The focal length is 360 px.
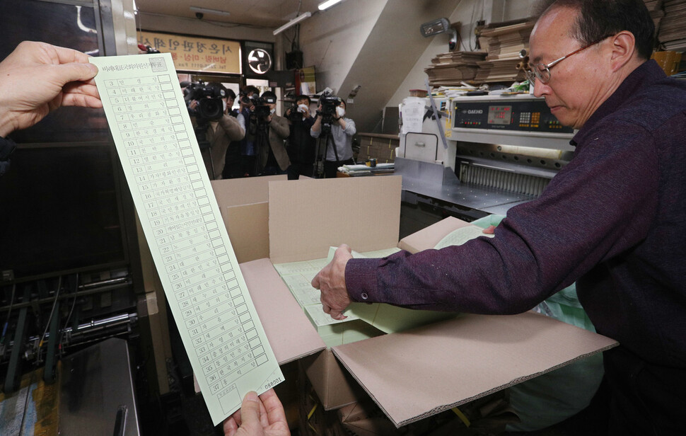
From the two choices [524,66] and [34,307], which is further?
[524,66]

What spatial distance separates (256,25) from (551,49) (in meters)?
7.00

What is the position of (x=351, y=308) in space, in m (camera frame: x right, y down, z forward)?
(0.02, 0.19, 0.77)

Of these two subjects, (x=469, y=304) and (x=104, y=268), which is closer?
(x=469, y=304)

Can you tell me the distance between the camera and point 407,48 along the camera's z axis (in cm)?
468

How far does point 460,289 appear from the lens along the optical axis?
616 millimetres

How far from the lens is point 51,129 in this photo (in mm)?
1151

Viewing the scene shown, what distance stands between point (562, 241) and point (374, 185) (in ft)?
2.35

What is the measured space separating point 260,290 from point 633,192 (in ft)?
2.69

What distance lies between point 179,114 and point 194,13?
6.65 m

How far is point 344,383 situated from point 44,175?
3.81 feet

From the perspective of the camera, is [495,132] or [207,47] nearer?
[495,132]

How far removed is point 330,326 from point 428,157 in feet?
6.37

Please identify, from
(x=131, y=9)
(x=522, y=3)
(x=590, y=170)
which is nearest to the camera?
(x=590, y=170)

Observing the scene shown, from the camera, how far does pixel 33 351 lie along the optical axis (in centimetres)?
114

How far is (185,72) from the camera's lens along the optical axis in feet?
21.0

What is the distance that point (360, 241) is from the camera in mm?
1250

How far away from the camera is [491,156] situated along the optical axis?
228cm

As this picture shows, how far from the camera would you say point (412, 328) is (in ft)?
2.56

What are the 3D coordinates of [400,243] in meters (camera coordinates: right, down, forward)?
(0.21, 0.09, 1.29)

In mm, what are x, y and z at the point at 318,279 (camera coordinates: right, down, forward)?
(-54, 134, 787)

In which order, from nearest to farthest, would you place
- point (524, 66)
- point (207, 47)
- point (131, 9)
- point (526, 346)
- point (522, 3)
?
point (526, 346) → point (131, 9) → point (524, 66) → point (522, 3) → point (207, 47)

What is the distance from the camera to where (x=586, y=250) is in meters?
0.58
